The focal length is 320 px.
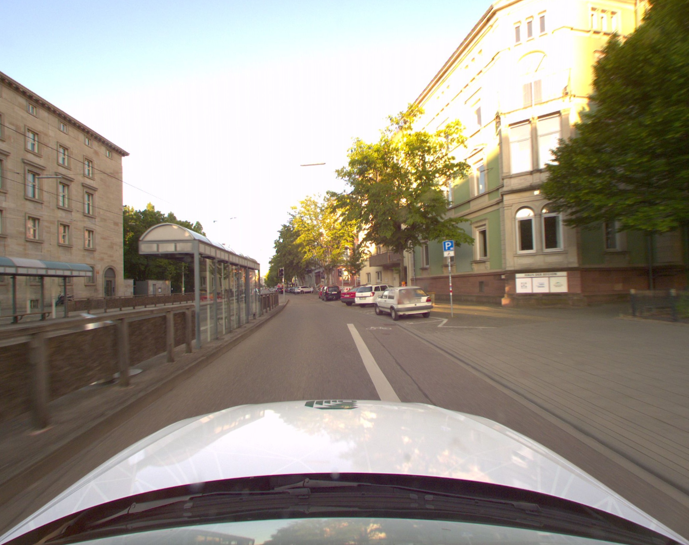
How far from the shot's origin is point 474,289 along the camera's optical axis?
20249mm

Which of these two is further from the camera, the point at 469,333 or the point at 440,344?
the point at 469,333

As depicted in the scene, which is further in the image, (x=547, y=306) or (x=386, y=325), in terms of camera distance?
(x=547, y=306)

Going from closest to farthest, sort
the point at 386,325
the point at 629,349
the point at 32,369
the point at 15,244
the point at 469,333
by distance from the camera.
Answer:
the point at 32,369 → the point at 629,349 → the point at 469,333 → the point at 386,325 → the point at 15,244

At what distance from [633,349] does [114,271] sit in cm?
4837

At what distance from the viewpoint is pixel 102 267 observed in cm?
3738

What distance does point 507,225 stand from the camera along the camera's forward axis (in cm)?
1640

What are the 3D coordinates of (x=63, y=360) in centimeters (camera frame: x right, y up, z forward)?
(-319, -98, 341)

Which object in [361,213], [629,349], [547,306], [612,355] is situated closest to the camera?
[612,355]

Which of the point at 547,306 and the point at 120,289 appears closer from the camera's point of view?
the point at 547,306

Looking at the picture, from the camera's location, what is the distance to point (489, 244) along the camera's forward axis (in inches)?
749

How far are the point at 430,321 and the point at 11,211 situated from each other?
36599mm

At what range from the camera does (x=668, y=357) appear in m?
5.91

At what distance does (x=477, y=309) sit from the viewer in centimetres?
1571

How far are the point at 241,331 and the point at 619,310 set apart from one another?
46.5ft

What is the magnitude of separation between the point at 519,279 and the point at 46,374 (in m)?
17.3

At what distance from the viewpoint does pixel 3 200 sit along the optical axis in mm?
26157

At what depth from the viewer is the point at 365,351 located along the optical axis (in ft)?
24.6

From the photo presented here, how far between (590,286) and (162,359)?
18646 millimetres

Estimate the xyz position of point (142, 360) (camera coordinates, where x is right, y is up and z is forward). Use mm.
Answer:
(-3299, -1421, 4953)

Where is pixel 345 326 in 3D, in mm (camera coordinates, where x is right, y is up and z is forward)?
(1, -2052, 12294)

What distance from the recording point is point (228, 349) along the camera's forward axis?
783cm

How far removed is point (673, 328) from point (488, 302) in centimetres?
1026
